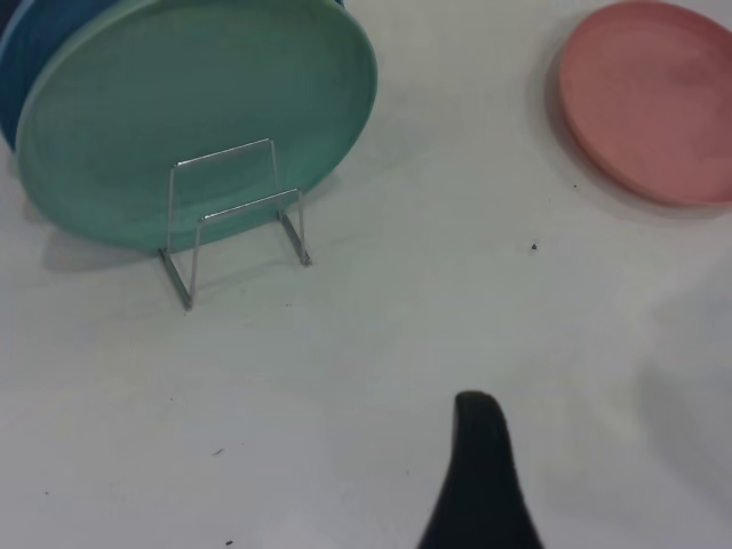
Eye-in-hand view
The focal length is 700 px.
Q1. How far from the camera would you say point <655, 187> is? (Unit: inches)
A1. 21.5

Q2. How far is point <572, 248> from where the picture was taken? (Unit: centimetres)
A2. 52.2

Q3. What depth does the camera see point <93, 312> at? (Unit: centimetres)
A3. 44.0

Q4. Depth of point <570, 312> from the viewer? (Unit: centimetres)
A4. 50.0

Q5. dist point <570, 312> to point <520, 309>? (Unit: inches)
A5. 1.4

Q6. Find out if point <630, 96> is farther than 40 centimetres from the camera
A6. Yes

